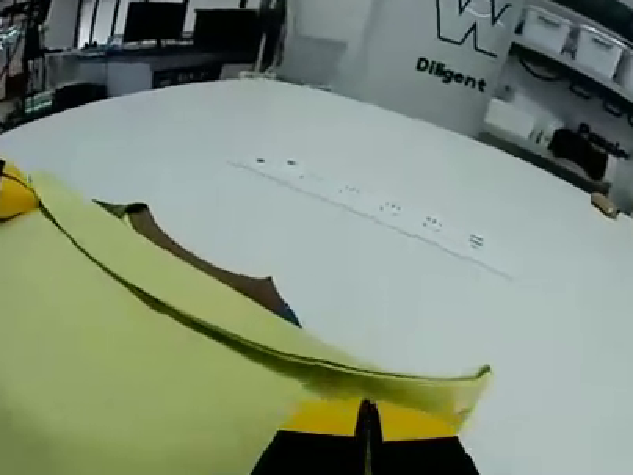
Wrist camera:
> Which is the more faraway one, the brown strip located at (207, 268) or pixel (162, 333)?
brown strip located at (207, 268)
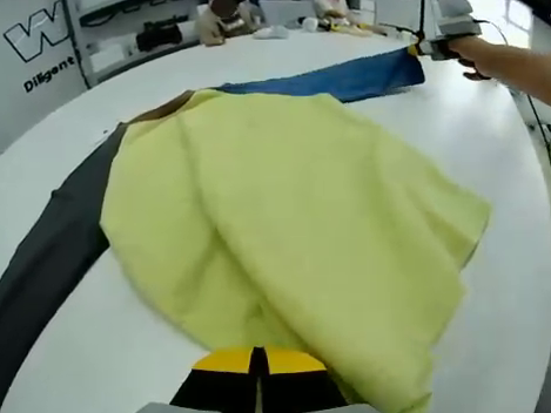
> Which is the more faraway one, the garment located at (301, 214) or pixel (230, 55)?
pixel (230, 55)
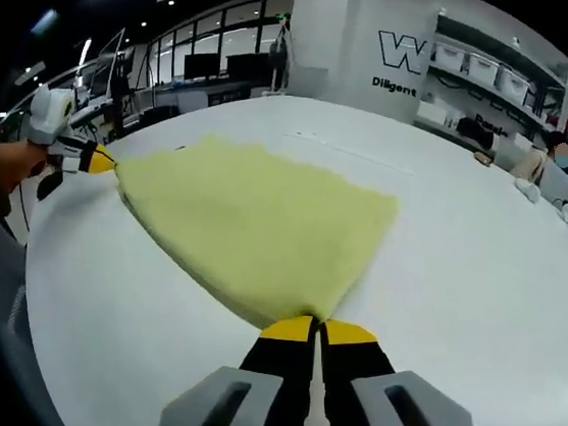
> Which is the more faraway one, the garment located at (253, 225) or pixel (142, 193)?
pixel (142, 193)
